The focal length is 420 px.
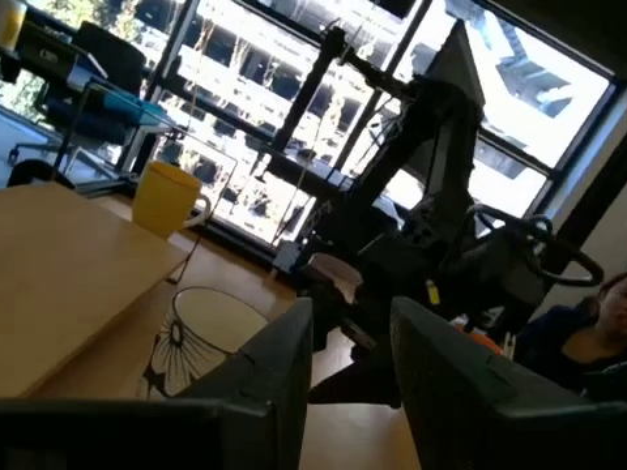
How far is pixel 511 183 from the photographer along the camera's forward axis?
3282 mm

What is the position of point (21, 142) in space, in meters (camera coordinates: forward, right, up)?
(3.019, -2.110, 0.665)

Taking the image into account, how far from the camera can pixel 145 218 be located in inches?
24.83

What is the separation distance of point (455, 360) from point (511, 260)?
0.316 meters

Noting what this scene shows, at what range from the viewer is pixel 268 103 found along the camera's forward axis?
10.363ft

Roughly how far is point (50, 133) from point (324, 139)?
6.985 feet

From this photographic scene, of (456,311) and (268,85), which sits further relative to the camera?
(268,85)

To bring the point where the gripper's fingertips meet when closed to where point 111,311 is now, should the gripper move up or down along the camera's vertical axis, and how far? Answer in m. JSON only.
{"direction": "down", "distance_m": 0.046}

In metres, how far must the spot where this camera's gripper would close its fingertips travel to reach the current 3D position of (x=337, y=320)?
0.285

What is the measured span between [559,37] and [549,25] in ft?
0.361

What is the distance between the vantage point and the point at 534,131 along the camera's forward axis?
3197 millimetres

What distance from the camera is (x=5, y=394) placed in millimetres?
239

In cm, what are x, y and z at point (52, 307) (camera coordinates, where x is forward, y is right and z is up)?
(32.6, -20.4, -5.7)

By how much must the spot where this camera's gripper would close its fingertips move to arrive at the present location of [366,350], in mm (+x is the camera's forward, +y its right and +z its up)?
(259, 37, -81)

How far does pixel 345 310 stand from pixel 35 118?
3.685 meters

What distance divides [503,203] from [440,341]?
11.703ft

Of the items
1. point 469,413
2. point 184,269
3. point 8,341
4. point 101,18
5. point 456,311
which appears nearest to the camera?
point 469,413

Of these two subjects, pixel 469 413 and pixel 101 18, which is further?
pixel 101 18

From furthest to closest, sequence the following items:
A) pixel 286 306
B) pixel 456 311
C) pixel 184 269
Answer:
1. pixel 286 306
2. pixel 184 269
3. pixel 456 311

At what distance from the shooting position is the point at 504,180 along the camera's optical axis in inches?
129.26

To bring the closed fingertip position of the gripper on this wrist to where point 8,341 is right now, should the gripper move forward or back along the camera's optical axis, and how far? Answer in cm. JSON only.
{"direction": "forward", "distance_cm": 16.6}

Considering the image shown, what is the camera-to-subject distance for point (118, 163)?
2.964m

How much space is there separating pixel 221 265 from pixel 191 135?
9.122 feet

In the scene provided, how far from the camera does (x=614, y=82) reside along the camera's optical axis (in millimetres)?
3046

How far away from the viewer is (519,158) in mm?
3232

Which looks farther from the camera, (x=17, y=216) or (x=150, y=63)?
(x=150, y=63)

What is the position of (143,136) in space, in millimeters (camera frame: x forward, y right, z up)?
(2322, -940, 543)
